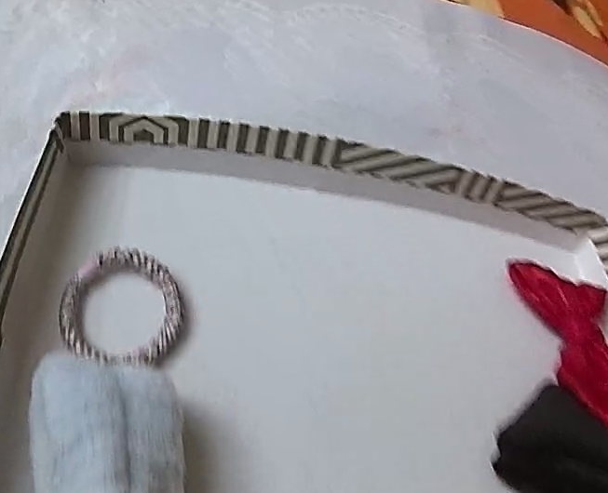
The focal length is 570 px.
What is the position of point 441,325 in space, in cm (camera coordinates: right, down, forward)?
(7.0, 3.6, 28.2)

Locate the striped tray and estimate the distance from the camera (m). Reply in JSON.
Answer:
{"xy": [331, 153], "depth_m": 0.309}

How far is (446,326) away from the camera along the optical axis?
0.926ft

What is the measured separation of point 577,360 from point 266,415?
154 millimetres

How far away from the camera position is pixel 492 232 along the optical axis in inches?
13.57

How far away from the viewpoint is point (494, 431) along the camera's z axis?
24.8 centimetres

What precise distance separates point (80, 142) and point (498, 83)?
296 mm

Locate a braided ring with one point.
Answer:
(123, 318)

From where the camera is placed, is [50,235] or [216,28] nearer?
[50,235]

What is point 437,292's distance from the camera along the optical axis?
0.971ft

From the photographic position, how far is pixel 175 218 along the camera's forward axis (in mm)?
284

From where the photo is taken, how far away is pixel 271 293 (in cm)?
26.6

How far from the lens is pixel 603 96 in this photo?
44.6 cm

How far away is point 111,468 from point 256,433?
73mm

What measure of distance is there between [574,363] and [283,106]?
0.703 feet

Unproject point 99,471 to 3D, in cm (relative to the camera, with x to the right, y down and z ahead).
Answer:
(-6.0, 6.6, 15.2)

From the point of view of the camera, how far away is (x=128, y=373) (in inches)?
7.23

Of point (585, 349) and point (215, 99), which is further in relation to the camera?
point (215, 99)

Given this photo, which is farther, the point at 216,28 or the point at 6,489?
the point at 216,28
